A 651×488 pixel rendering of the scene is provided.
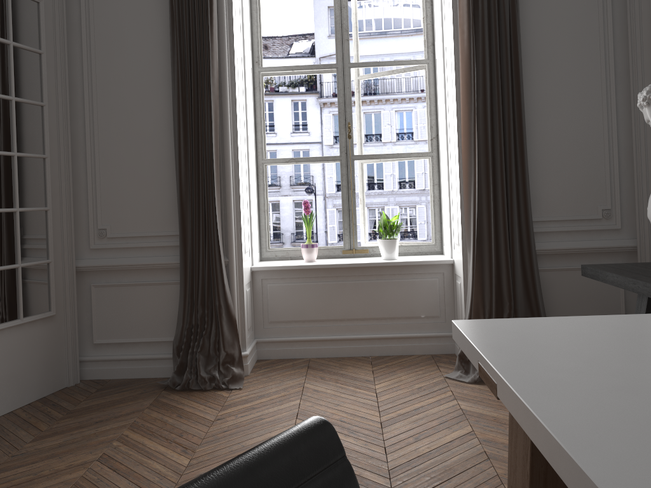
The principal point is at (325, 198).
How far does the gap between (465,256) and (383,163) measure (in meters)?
3.66

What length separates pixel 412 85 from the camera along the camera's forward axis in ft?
23.9

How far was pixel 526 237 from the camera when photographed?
3616 millimetres

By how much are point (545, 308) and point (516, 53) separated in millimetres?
1692

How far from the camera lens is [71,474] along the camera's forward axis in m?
2.46

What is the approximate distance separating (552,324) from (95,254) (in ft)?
10.2

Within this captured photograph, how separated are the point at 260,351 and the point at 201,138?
1619 millimetres

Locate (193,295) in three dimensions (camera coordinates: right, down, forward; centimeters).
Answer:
(-87, 65, 372)

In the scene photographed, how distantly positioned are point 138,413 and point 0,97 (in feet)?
6.51

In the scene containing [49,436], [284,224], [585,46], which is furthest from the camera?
[284,224]

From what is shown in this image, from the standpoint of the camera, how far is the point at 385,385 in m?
3.46

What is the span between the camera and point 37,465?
8.38 ft

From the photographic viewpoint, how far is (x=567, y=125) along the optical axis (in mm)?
3744

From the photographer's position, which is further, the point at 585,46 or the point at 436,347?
the point at 436,347

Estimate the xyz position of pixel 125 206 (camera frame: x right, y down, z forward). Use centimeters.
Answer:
(-137, 5, 385)

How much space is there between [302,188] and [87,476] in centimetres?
513

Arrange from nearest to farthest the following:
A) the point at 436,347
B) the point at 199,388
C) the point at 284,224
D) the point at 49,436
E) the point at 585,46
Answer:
the point at 49,436, the point at 199,388, the point at 585,46, the point at 436,347, the point at 284,224

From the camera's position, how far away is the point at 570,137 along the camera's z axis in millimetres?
3742

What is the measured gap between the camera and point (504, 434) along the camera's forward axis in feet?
8.80

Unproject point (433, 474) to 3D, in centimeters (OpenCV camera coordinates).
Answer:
(45, 114, 233)

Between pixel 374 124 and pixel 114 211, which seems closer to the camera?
pixel 114 211

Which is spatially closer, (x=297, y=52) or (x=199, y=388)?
(x=199, y=388)

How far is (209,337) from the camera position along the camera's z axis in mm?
3691
